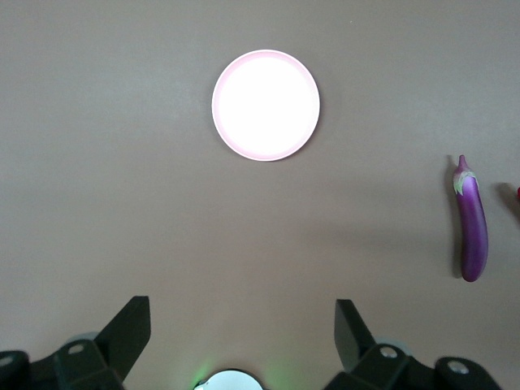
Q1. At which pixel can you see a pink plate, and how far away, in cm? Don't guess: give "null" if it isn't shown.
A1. [266, 106], 59.5 cm

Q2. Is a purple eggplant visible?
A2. yes

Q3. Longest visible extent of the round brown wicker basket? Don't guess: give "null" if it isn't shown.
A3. null

